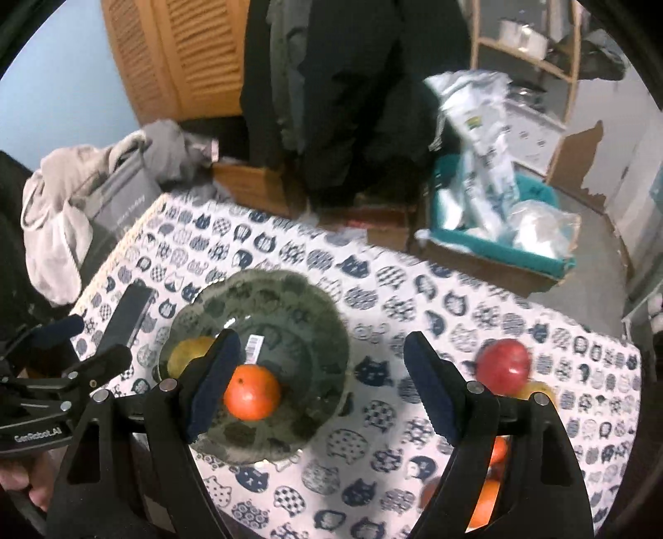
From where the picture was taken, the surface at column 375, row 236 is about 69.3 centimetres away.
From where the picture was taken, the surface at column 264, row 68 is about 42.2 centimetres away.
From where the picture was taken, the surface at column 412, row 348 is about 10.5 centimetres away.
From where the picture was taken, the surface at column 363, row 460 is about 20.9 centimetres away.
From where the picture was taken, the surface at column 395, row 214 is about 71.6 centimetres away.
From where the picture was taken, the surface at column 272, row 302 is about 36.3 centimetres away.
